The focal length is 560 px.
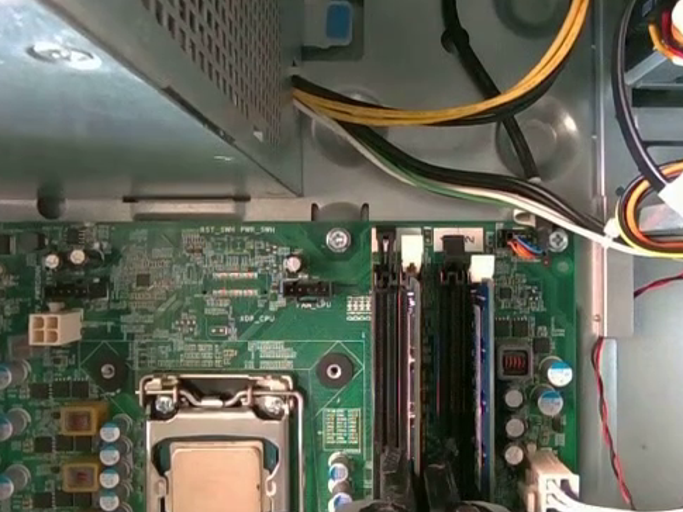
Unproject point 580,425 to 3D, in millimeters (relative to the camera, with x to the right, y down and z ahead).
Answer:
(82, 58, 184)

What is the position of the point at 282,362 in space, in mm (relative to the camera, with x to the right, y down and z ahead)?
(-19, 35, 186)

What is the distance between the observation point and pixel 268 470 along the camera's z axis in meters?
0.182

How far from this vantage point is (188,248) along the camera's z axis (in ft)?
0.622

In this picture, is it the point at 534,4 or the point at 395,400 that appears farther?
the point at 534,4

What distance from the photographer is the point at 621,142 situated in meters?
0.184

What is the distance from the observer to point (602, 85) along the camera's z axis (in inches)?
7.31

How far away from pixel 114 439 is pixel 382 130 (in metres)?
0.131

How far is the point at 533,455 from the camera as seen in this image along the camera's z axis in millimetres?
169

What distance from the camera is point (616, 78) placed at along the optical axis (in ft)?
0.418

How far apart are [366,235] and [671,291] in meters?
0.111

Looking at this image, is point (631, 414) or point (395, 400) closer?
point (395, 400)

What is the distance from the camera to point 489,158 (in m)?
0.191

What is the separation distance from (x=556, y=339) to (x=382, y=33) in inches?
4.78

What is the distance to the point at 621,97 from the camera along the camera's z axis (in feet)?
0.416

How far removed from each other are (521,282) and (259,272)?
8.7 cm

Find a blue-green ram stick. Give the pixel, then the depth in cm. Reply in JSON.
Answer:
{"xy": [485, 376], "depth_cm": 15.4}
